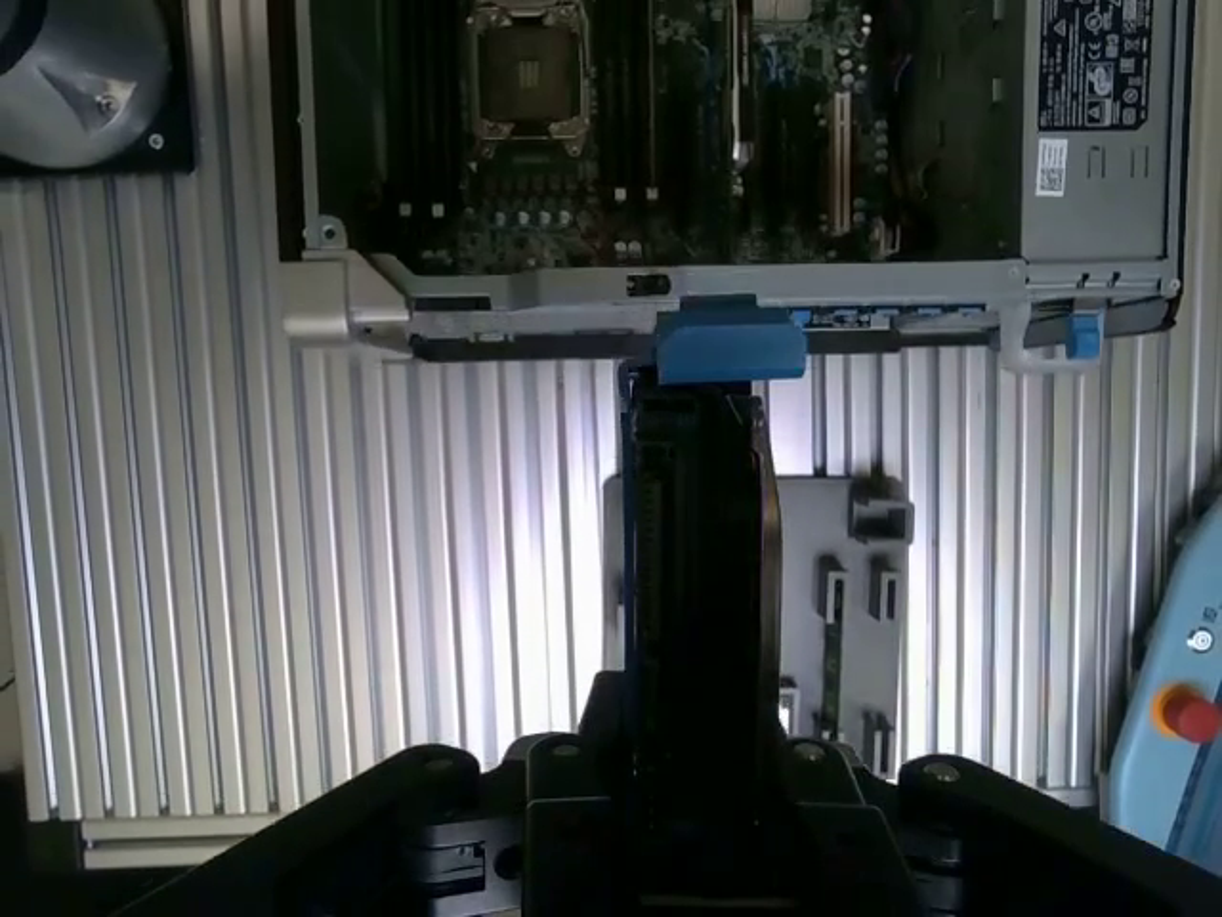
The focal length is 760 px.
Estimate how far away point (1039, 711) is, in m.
0.552
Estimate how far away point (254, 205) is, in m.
0.504
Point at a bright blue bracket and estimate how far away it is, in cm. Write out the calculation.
Pixel: (718, 339)
Edges: (657, 340), (804, 340)
Apparent size = 804 − 657 = 147 px
Actual size ≈ 2.3 cm
Distance from the camera = focal length × actual size / apparent size = 760 × 2.3 / 147 = 11.9 cm
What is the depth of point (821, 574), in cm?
53.0
